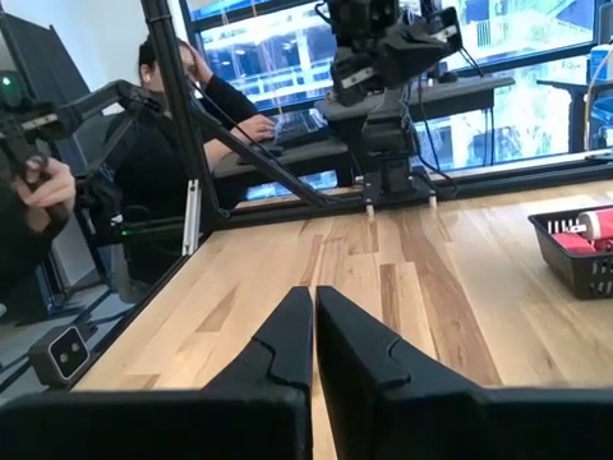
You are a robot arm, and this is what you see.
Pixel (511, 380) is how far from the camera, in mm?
329 millimeters
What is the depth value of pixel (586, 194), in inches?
25.6 inches
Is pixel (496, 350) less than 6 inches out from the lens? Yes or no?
no
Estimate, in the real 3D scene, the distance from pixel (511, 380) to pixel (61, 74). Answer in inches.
132.1 inches
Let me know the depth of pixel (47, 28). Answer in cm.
281.7 centimeters
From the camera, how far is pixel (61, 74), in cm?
281.5 centimeters
